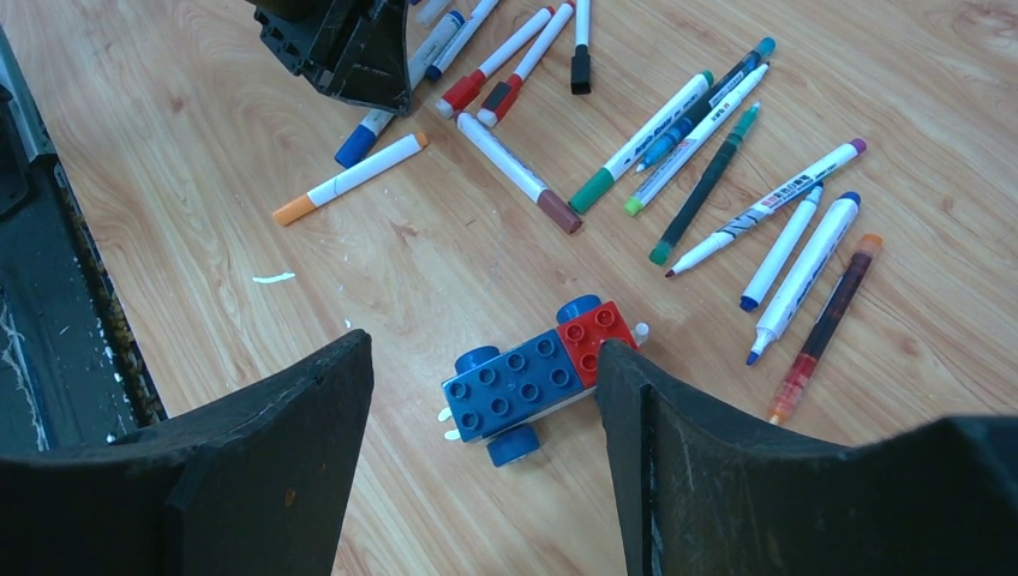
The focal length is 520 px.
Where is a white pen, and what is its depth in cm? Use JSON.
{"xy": [758, 287], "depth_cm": 27.5}
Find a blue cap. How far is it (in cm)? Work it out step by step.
Pixel: (354, 149)
Edges: (342, 165), (369, 130)
Apparent size = sqrt((369 - 342)^2 + (165 - 130)^2) = 44 px
True size ≈ 3.2 cm
Distance from the camera = focal length * true size / apparent size = 520 * 3.2 / 44 = 37.8 cm
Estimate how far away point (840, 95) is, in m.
0.31
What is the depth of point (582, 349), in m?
0.25
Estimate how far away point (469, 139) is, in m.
0.36
